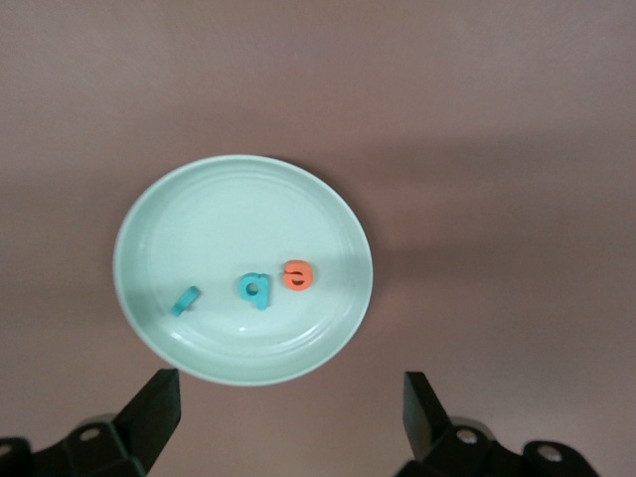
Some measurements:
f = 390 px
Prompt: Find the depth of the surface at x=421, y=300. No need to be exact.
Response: 34 cm

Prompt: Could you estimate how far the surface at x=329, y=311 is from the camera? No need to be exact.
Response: 33 cm

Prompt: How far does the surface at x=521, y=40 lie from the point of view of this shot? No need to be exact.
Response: 27 cm

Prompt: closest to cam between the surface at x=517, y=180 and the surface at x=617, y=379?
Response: the surface at x=517, y=180

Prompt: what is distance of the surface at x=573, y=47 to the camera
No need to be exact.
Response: 27 cm

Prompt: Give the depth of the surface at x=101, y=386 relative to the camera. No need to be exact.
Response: 36 cm

